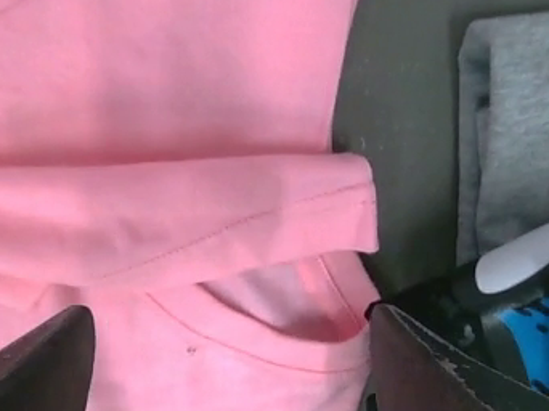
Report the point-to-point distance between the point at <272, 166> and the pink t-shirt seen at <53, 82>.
About 7.8cm apart.
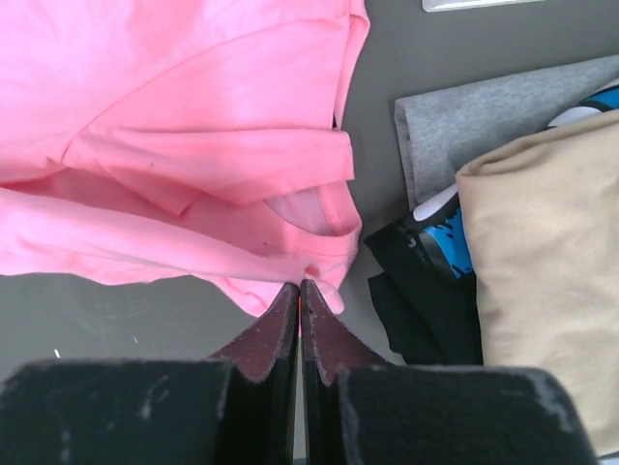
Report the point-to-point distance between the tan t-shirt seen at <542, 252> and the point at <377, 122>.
About 13.8cm apart.
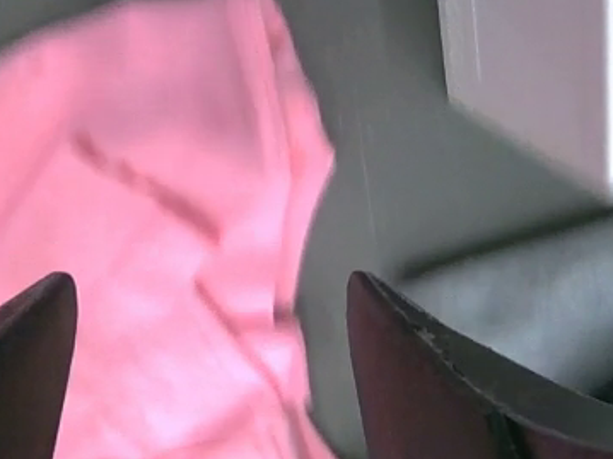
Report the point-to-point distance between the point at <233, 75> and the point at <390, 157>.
About 6.6cm apart.
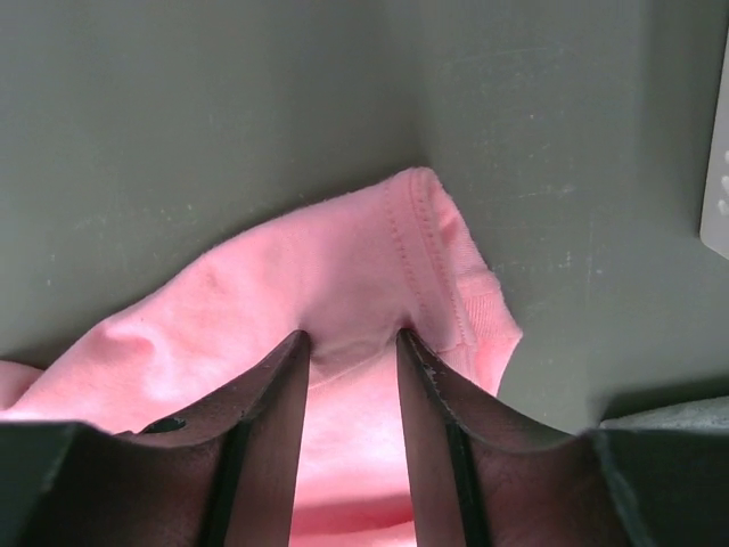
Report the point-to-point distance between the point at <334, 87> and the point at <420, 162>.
About 3.1cm apart.
